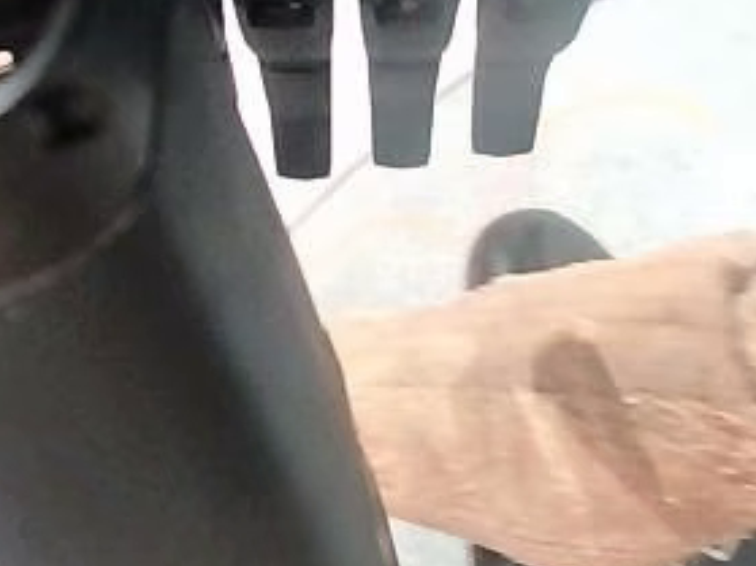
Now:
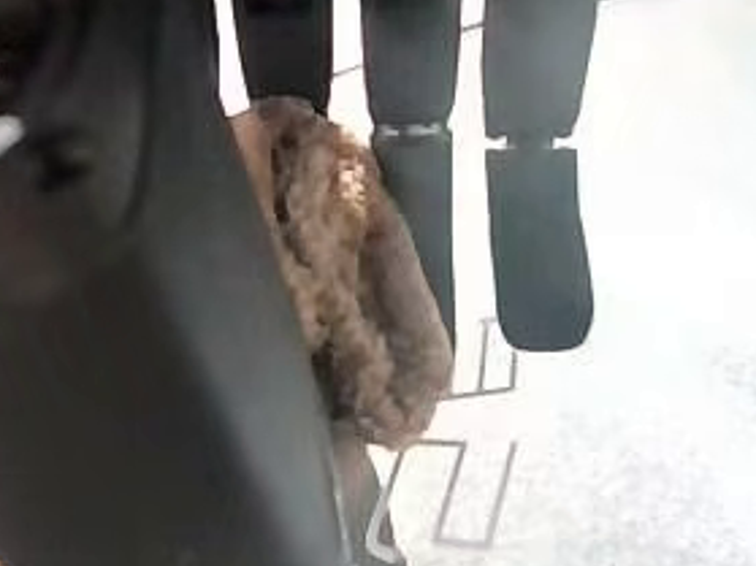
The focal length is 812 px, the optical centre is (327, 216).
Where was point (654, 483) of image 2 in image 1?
out of view
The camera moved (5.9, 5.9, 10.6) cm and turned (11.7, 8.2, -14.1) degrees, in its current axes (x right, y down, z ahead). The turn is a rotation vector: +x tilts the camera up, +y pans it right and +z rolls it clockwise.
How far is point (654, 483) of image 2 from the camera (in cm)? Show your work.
In image 1: out of view, so can't triangulate
Depth ~ 50.0 cm
